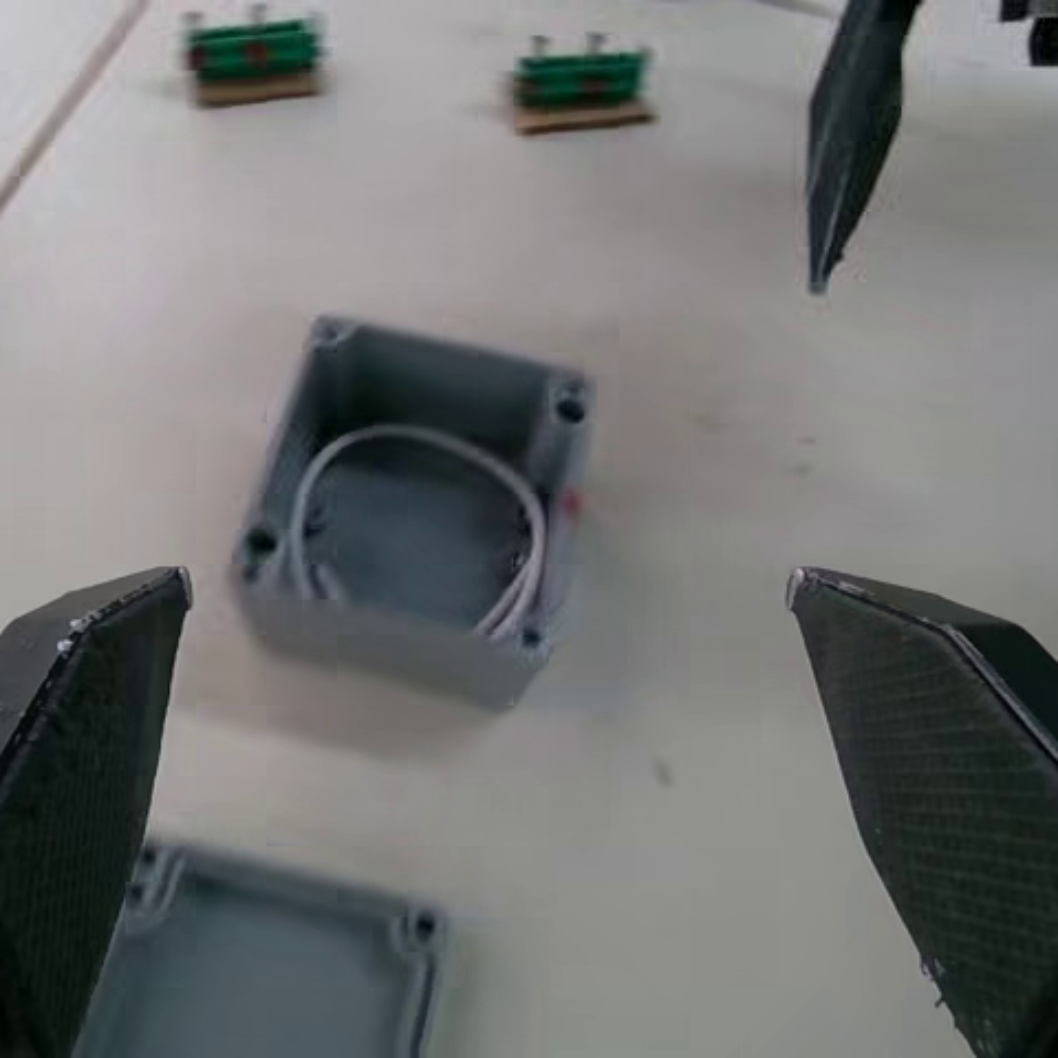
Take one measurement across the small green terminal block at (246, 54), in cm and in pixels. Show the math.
True size ≈ 4.5 cm
Edge pixels: (186, 62), (319, 45)
Size in pixels = √((319 − 186)² + (62 − 45)²) = 134 px
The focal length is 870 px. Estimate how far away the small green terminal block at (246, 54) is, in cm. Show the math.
Distance from the camera = focal length × true size / size in pixels = 870 × 4.5 / 134 = 29.2 cm
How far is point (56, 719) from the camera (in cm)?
6.6
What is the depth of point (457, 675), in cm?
20.6
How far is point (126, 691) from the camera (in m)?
0.081
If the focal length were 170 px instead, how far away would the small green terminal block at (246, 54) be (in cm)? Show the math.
Distance from the camera = focal length × true size / size in pixels = 170 × 4.5 / 134 = 5.7 cm
